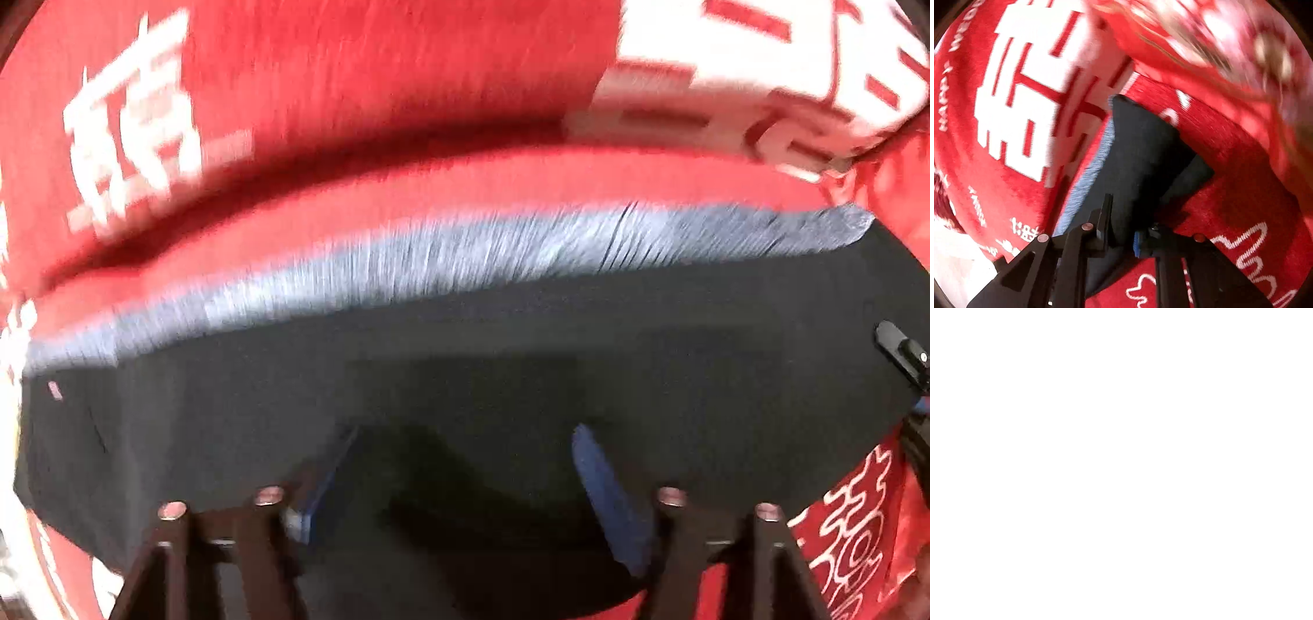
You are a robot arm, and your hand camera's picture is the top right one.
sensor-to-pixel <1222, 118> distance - 0.092 m.
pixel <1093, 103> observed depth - 0.220 m.
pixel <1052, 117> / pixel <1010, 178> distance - 0.175 m.
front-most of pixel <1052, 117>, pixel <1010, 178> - Pixel <1052, 117>.
